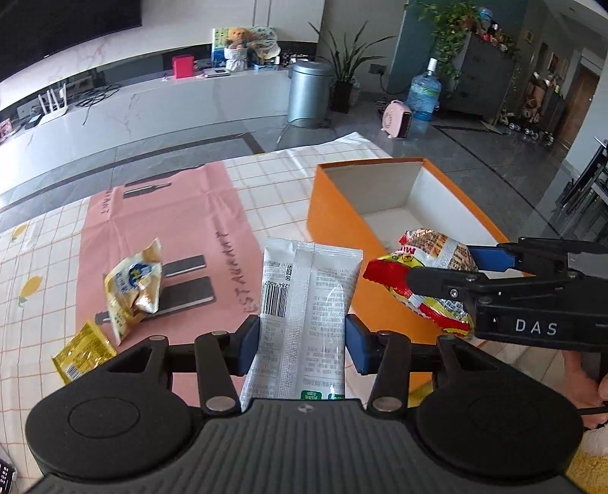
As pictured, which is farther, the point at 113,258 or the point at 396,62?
the point at 396,62

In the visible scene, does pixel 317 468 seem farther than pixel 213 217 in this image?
No

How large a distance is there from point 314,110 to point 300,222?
1.395 m

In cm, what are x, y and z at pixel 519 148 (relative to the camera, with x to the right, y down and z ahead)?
(252.1, -124.5, 244.7)

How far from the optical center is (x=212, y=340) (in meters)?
0.097

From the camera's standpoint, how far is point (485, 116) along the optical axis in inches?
100.24

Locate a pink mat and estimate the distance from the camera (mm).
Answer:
(160,213), 434 mm

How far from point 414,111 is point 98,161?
95.22 inches

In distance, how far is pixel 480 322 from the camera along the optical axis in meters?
0.111

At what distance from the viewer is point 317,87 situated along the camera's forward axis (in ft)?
4.786

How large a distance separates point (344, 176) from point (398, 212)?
165 mm

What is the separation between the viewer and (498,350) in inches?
13.05

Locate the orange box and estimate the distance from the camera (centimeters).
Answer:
(331,228), 37.3 centimeters

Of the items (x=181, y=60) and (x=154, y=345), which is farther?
(x=181, y=60)

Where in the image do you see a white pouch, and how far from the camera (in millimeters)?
[308, 289], 154 millimeters

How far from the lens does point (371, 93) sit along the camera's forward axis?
2172 mm

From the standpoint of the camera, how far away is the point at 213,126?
154.6 cm

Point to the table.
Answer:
(57, 243)

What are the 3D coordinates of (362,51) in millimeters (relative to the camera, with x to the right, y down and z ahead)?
(430, -1518, 1700)

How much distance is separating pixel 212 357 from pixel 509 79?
3.847 m

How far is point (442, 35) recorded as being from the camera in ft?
5.724
